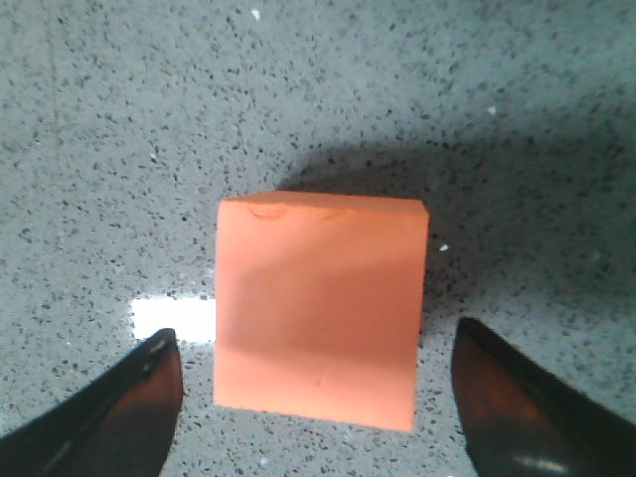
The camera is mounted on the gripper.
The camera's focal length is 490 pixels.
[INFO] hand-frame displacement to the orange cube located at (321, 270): 1mm left; 11mm up; 28mm forward
